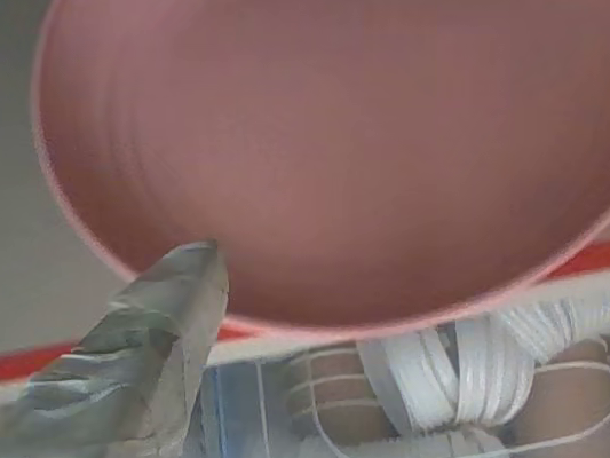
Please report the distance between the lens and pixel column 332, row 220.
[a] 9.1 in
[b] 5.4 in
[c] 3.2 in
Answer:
a
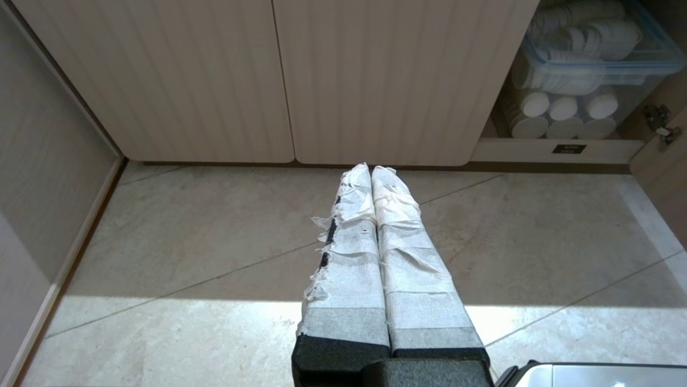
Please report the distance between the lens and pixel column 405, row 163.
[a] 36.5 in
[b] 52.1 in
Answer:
a
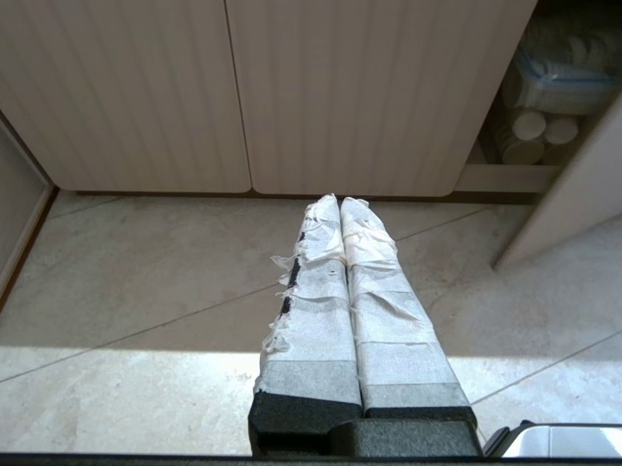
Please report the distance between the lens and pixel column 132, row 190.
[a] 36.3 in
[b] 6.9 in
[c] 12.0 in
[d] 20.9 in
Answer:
a
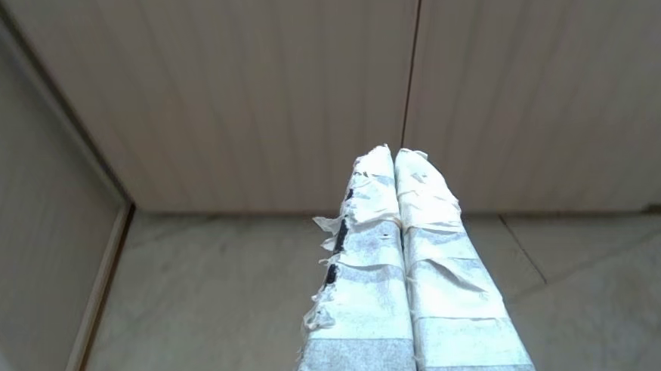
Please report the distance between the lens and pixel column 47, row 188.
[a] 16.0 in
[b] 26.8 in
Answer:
b
